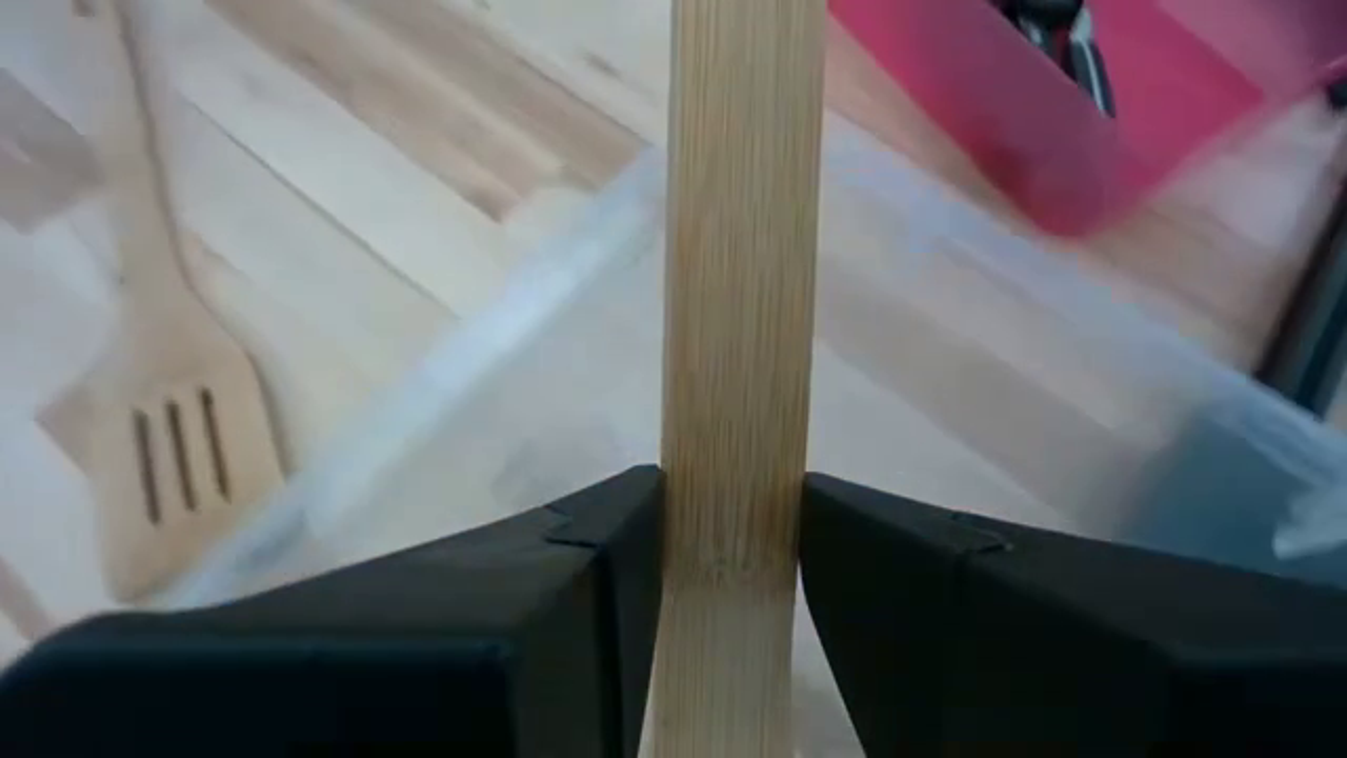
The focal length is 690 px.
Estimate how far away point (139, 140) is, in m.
0.310
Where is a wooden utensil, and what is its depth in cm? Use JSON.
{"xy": [737, 316], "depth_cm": 9.8}
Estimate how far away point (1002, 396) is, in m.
0.280
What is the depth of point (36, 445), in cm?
25.3
